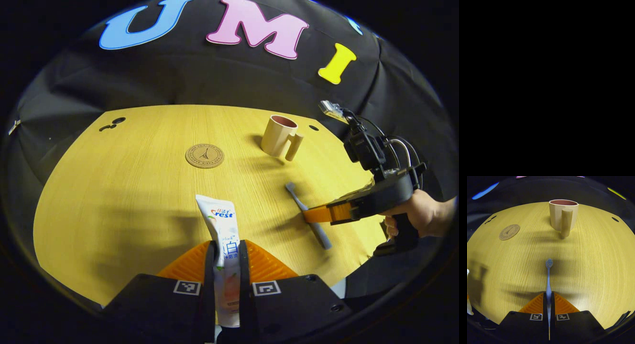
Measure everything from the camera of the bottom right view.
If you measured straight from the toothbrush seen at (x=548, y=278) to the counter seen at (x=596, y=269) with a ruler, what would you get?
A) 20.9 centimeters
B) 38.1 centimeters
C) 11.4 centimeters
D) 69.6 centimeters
C
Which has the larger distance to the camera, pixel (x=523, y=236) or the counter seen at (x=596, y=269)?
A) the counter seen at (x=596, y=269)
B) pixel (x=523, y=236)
B
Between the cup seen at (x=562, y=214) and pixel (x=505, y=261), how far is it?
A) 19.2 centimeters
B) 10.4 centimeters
A
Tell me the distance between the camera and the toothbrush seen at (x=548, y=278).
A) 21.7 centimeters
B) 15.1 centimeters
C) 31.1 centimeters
B
